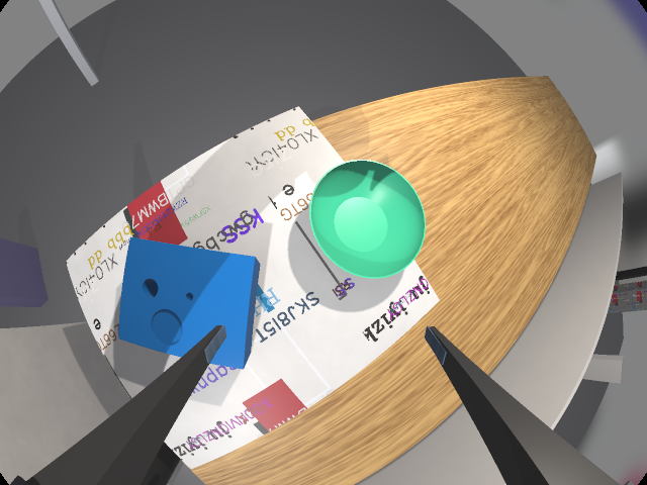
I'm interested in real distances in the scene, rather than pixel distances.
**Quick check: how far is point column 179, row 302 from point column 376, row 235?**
Approx. 0.247 meters

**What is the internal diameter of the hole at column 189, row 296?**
Approx. 0.008 meters

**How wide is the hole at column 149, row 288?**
Approx. 0.020 meters

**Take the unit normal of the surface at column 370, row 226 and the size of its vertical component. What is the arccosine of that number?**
Approx. 0°

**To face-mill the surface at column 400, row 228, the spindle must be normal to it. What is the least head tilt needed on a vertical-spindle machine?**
Approx. 39°

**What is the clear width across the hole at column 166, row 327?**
Approx. 0.037 meters

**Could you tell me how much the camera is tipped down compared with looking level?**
Approx. 75°

